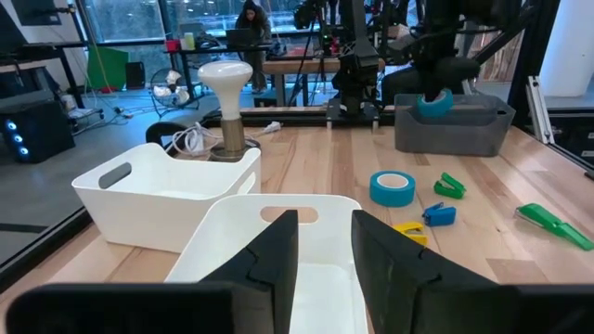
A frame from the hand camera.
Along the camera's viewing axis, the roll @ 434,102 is 52 cm out.
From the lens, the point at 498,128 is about 51 cm away.
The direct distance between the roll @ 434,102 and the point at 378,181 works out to 20 cm.
